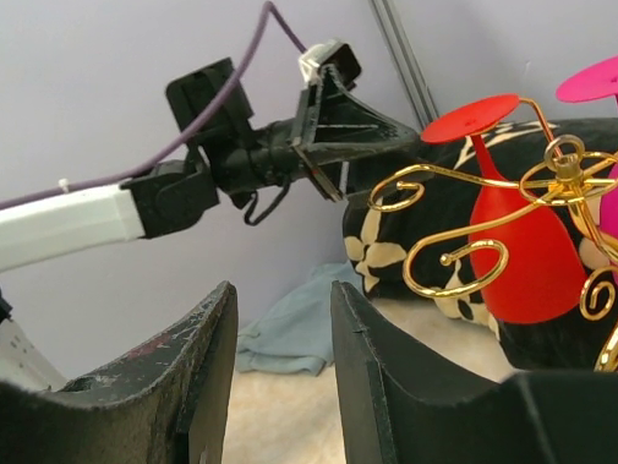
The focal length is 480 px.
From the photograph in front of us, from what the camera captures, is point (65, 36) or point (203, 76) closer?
point (203, 76)

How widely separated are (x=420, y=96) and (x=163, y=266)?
0.59 meters

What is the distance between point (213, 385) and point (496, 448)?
6.8 cm

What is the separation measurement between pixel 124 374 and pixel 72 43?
782mm

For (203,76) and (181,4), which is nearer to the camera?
(203,76)

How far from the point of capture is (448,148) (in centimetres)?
69.3

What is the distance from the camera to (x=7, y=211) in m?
0.43

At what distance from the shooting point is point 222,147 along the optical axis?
0.45 m

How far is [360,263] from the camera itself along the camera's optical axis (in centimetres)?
79.1

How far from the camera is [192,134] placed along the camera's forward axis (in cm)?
43.1

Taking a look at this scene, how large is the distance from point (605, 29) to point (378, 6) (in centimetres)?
40.9

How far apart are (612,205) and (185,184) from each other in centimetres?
34.1

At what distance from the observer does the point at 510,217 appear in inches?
13.85

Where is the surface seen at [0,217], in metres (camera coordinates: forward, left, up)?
(0.420, 0.277, 0.013)

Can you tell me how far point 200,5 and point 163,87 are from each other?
0.15m

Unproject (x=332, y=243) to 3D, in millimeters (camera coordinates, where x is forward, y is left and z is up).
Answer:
(969, -46, -22)

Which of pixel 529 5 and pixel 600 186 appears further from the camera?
pixel 529 5

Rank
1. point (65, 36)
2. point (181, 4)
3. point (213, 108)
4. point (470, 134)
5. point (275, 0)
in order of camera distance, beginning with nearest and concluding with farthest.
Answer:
point (470, 134)
point (213, 108)
point (65, 36)
point (181, 4)
point (275, 0)

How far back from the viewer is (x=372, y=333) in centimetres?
9.9

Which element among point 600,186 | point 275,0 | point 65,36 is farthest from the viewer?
point 275,0

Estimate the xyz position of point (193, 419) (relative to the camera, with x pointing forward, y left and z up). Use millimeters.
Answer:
(78, 19, -31)

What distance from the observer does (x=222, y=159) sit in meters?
0.45

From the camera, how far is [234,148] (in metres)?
0.45
